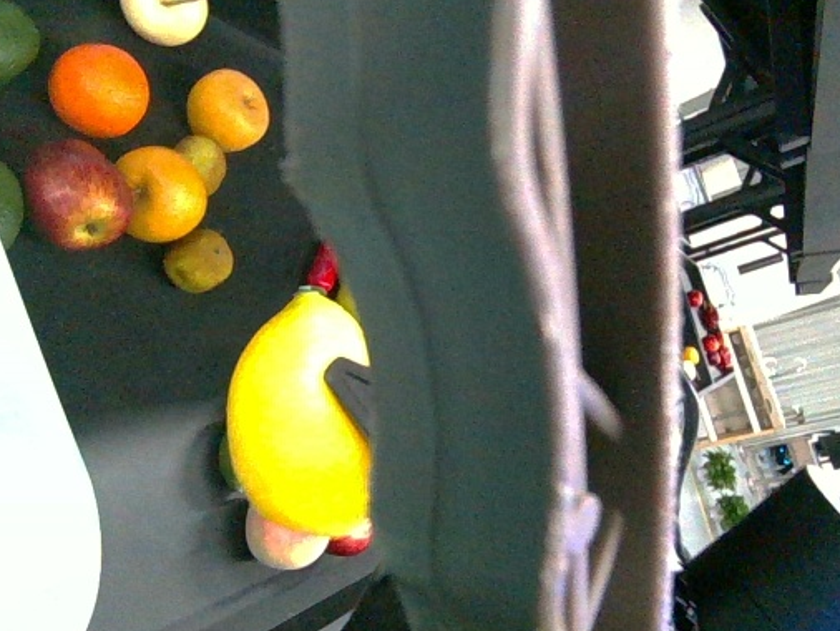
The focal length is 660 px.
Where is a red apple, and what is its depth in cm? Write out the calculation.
Pixel: (80, 198)
Edges: (40, 229), (108, 161)
Size in the image = √((108 - 40)² + (229 - 161)²) = 96 px
Physical size ≈ 7.1 cm
Distance from the camera = focal length × physical size / size in the image = 660 × 7.1 / 96 = 48.8 cm
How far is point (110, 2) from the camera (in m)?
0.637
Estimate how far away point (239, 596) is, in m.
0.572
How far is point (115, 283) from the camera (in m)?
0.552
